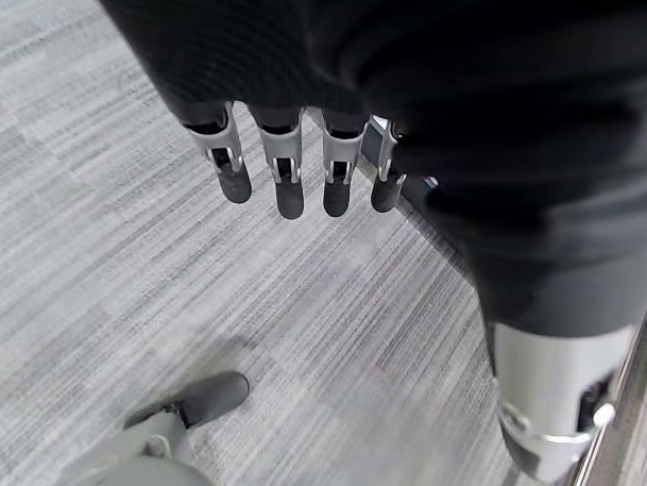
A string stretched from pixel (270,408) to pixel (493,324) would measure 0.53 m.
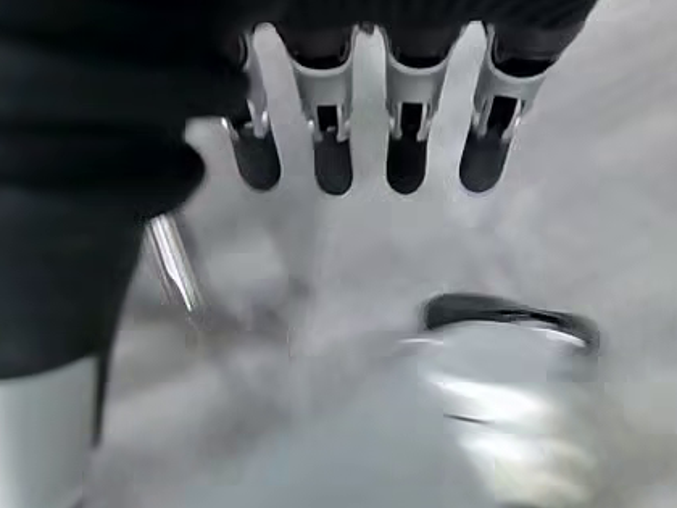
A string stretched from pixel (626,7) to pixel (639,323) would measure 0.39 m.
